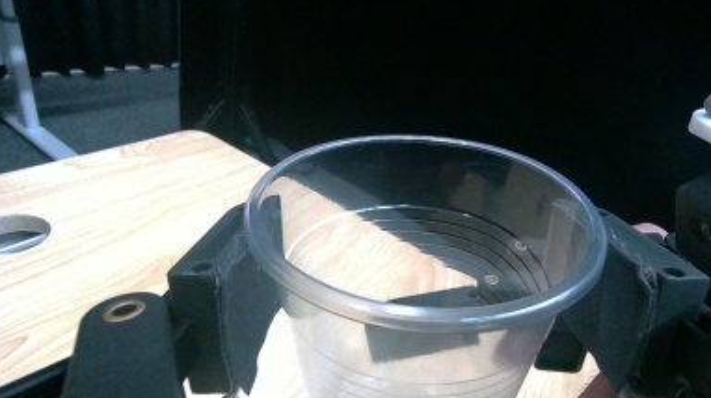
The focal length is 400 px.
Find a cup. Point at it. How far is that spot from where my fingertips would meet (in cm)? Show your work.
Where the fingertips would meet: at (414, 235), depth ≈ 11.2 cm
Cup: at (429, 244), depth ≈ 14.4 cm
Ahead = object depth − fingertip depth = 14.4 − 11.2 = 3.2 cm
Right of the fingertips ≈ 0.8 cm
Down from the fingertips ≈ 0.5 cm
Distance = √(ahead² + right² + down²) = √(3.2² + 0.8² + 0.5²) = 3.3 cm
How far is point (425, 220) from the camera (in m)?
0.142
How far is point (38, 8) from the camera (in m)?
1.699
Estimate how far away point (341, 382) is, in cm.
7.9
